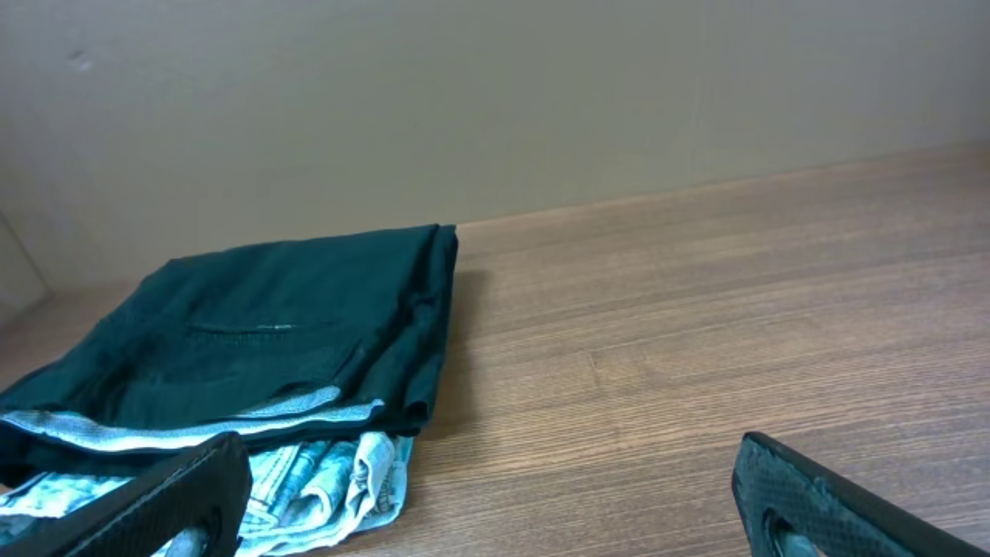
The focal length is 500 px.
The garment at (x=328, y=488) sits 0.212 m from the gripper's fingertips.
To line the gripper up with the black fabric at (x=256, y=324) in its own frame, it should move 0.177 m to the left and 0.120 m down.
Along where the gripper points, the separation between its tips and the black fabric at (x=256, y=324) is 0.245 m.
